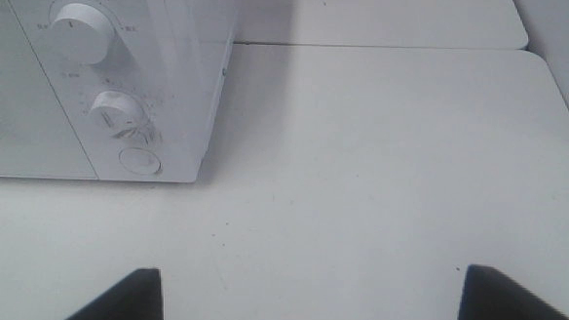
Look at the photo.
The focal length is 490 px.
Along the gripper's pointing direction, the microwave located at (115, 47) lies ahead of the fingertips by 25.4 cm.
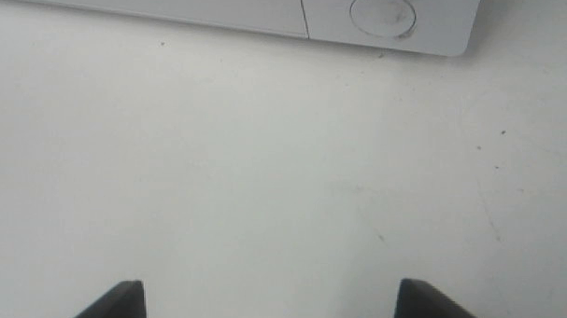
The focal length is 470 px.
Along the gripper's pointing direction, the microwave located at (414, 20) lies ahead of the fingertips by 16.7 cm.
